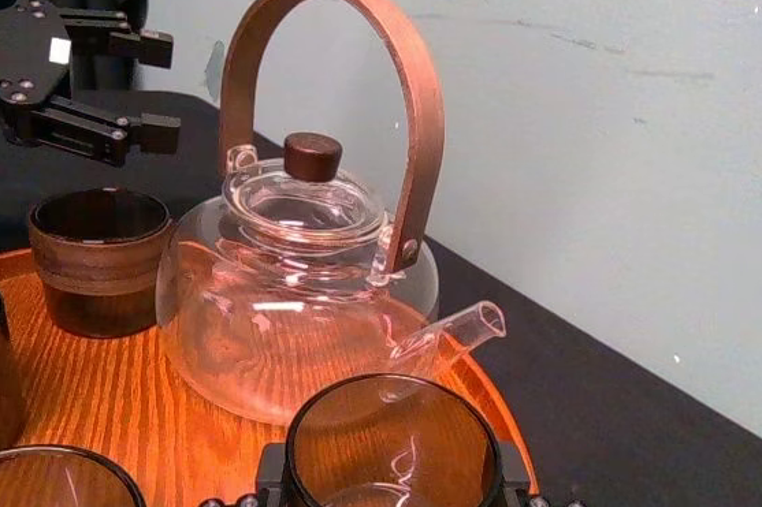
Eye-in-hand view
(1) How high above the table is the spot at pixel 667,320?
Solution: Relative to the table, the height of the spot at pixel 667,320 is 0.033 m.
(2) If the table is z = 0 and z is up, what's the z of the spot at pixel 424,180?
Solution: The spot at pixel 424,180 is 0.130 m above the table.
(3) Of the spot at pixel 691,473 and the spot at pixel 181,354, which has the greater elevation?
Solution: Of the spot at pixel 691,473 and the spot at pixel 181,354, the spot at pixel 181,354 is higher.
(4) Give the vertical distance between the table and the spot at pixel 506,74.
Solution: Measured up from the table, the spot at pixel 506,74 is at 0.147 m.
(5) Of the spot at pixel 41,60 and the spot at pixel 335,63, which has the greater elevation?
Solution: Of the spot at pixel 41,60 and the spot at pixel 335,63, the spot at pixel 41,60 is higher.
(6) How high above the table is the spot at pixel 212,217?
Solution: The spot at pixel 212,217 is 0.083 m above the table.
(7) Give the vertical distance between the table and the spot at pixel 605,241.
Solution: Relative to the table, the height of the spot at pixel 605,241 is 0.063 m.
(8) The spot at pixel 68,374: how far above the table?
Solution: Measured up from the table, the spot at pixel 68,374 is at 0.000 m.
